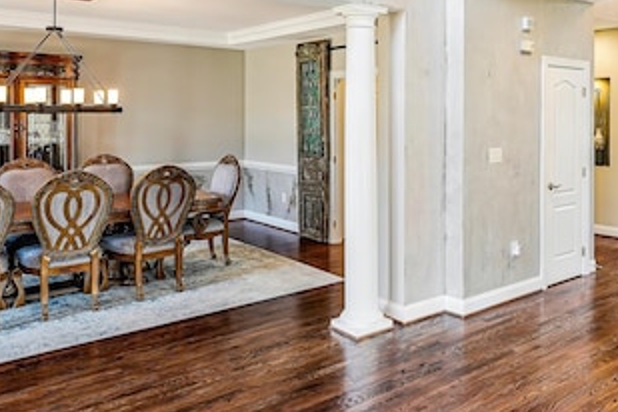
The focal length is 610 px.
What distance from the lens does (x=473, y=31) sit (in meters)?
4.37

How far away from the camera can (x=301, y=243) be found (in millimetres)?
7562

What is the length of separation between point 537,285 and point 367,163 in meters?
2.00

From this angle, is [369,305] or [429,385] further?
[369,305]

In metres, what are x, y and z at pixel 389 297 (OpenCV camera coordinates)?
(0.62, 0.66, 4.64)

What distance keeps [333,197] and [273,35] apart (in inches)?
82.7

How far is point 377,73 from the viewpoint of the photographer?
4498 millimetres

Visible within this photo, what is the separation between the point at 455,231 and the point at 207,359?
189cm

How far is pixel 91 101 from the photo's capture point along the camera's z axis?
7.87m

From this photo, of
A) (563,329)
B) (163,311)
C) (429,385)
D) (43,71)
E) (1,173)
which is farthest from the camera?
(43,71)

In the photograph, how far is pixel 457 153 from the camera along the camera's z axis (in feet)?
14.7

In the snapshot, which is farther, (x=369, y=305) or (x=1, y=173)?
(x=1, y=173)

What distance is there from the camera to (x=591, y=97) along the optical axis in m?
5.33

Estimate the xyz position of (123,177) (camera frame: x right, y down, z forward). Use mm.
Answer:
(-1843, -345, 6870)

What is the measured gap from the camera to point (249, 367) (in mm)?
3985

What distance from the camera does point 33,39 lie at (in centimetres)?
766

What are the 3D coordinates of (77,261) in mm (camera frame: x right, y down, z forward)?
(-1699, 375, 5249)

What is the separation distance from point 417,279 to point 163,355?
1737mm

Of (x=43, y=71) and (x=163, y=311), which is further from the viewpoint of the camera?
(x=43, y=71)

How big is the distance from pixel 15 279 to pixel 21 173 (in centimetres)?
135

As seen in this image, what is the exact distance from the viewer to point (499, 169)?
4.69 meters

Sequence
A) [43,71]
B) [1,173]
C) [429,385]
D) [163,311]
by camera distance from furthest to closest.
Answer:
1. [43,71]
2. [1,173]
3. [163,311]
4. [429,385]

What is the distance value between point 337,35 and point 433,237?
10.8ft
